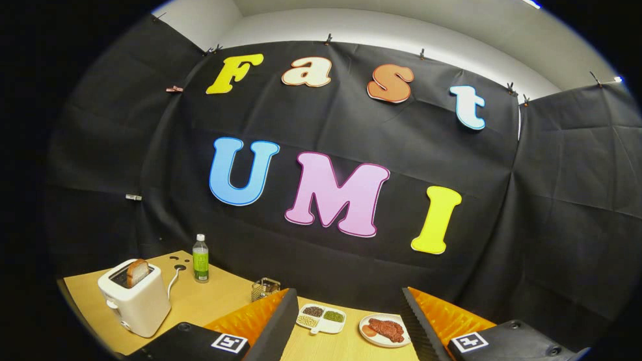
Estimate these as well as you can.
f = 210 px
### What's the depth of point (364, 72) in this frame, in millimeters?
Approx. 840 millimeters

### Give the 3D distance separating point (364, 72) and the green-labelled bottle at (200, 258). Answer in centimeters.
Approx. 109 centimeters

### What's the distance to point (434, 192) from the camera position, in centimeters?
Approx. 73 centimeters

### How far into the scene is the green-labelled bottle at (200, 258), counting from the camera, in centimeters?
Approx. 64 centimeters

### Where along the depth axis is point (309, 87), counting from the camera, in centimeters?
Approx. 86 centimeters

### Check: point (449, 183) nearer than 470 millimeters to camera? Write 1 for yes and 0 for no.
0

